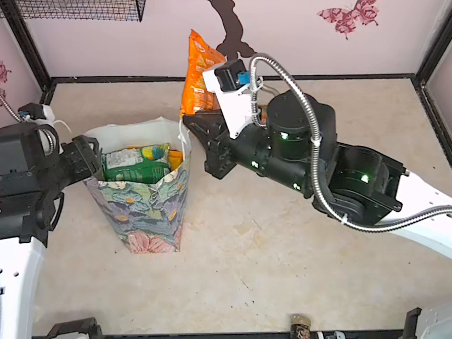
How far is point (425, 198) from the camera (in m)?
0.432
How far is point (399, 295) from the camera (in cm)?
83.8
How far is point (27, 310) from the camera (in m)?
0.453
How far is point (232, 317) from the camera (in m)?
0.808
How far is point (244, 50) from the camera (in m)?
1.208
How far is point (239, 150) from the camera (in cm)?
50.1
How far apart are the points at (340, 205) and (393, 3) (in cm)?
87.8
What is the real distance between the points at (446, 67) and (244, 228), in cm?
80.1
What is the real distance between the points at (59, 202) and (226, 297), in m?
0.417
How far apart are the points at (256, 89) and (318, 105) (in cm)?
8.0
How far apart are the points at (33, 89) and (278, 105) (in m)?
1.009
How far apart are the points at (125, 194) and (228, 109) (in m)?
0.341
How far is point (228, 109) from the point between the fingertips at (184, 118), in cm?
11.2
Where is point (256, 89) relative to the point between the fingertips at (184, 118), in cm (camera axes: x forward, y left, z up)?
-11.2, -9.5, 3.4
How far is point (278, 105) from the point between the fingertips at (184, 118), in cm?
19.1
